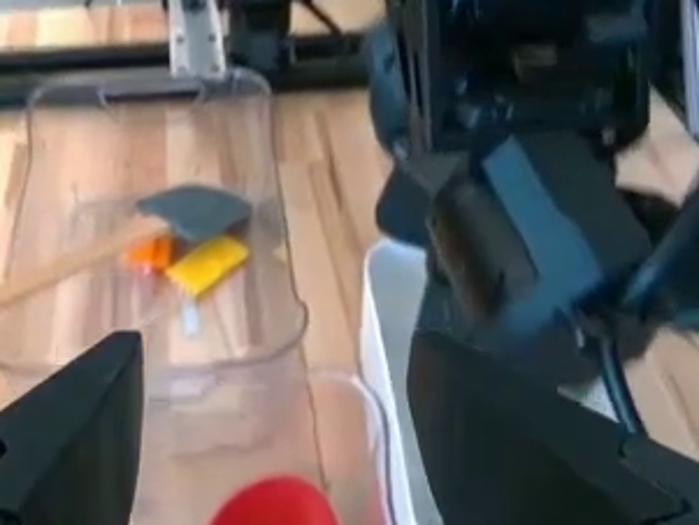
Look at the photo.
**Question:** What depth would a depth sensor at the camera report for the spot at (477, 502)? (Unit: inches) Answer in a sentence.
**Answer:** The camera is 3.5 inches from the spot at (477, 502).

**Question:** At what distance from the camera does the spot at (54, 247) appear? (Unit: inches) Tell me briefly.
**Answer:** About 21.1 inches.

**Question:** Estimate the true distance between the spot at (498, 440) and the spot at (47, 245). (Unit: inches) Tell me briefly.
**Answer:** approx 20.2 inches

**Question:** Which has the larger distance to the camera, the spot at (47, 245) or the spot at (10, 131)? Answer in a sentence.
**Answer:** The spot at (10, 131) lies farther out.

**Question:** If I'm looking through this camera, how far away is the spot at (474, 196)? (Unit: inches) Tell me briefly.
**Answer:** Roughly 10.1 inches from the viewpoint.

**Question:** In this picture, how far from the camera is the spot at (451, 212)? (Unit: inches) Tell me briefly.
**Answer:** Somewhere near 10.4 inches.

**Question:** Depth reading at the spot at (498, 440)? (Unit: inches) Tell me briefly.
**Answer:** Around 3.4 inches.

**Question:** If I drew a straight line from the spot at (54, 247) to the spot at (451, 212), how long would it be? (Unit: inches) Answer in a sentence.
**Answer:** I get 14.7 inches.

